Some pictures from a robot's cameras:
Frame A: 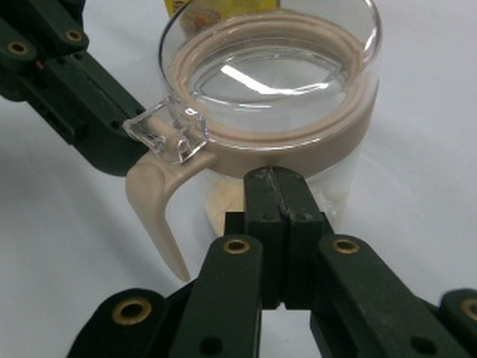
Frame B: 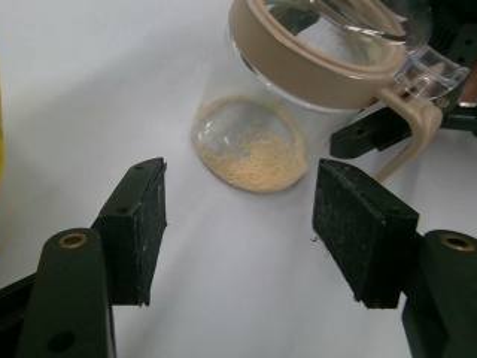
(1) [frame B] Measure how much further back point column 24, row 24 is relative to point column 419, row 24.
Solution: About 1.8 inches.
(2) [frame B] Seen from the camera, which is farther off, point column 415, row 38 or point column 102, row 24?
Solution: Point column 102, row 24.
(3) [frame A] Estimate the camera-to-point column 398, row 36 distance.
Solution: About 11.1 inches.
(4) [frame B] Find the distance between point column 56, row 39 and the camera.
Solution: About 8.1 inches.
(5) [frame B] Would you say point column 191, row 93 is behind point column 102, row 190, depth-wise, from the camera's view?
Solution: Yes.
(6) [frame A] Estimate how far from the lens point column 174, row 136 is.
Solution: About 3.8 inches.
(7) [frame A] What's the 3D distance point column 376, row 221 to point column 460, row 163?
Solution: About 2.8 inches.
